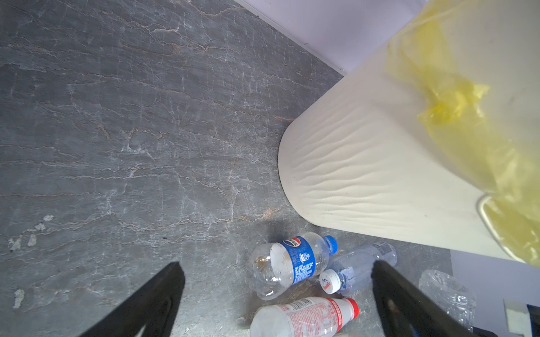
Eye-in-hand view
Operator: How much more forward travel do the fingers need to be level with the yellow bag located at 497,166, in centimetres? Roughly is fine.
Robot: Looks like 3 cm.
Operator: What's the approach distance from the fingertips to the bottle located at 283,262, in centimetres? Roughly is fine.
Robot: Roughly 11 cm ahead of the tips.
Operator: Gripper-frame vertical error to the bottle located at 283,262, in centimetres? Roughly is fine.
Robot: For the arm to point straight at the bottle located at 283,262, its up/down shift in gripper coordinates is 13 cm down.
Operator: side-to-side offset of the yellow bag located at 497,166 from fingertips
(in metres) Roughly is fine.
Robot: Roughly 0.13 m right for the yellow bag located at 497,166.
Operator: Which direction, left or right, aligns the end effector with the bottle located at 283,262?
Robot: Right, I think.
